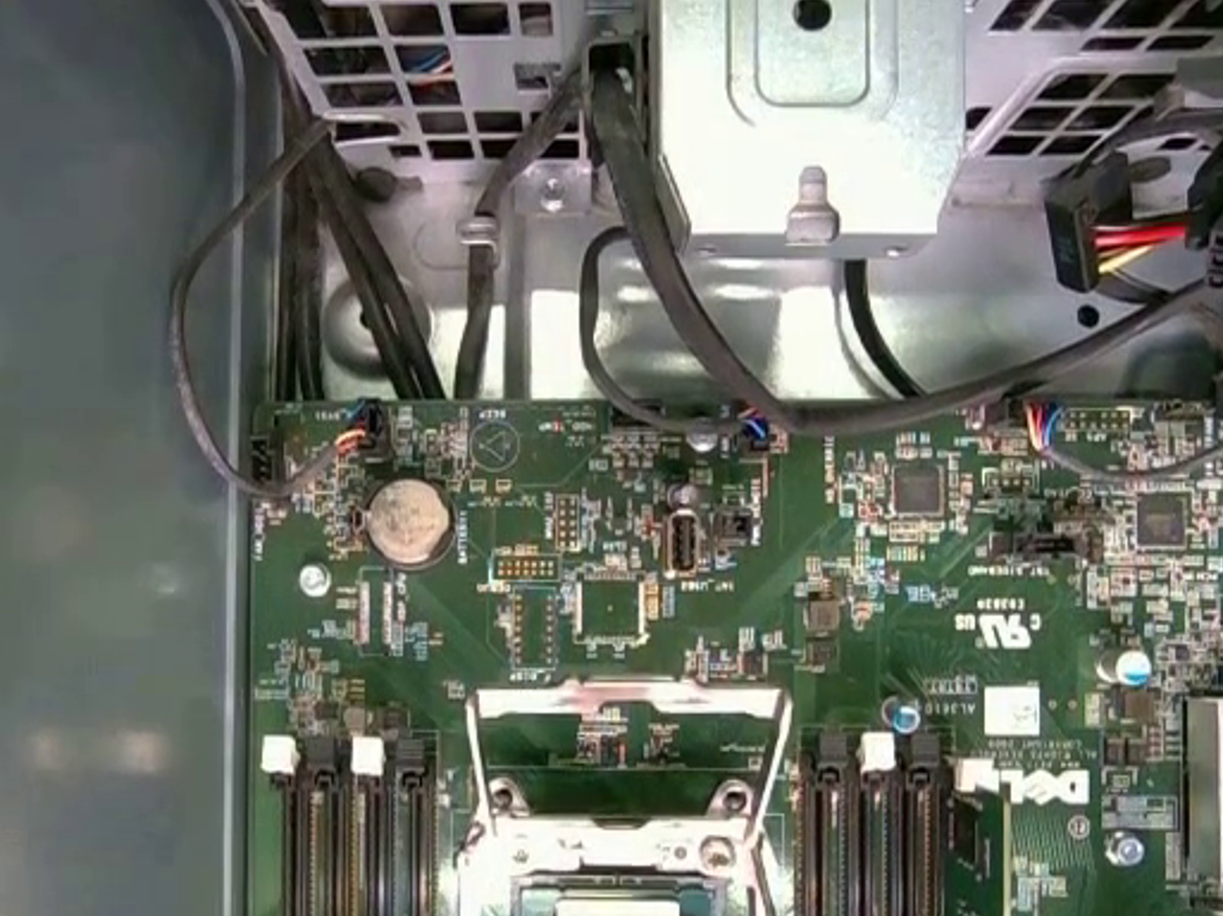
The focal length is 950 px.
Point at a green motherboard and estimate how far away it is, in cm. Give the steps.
Position in the image: (992, 633)
Opposite edges: (255, 749), (1187, 765)
Size in pixels = √((1187 − 255)² + (765 − 749)²) = 932 px
Actual size ≈ 21.9 cm
Distance = focal length × actual size ÷ size in pixels = 950 × 21.9 ÷ 932 = 22.3 cm
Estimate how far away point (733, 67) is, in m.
0.149
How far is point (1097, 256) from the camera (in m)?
0.193
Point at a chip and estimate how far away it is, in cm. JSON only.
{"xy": [1162, 511], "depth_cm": 22.4}
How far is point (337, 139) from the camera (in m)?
0.228
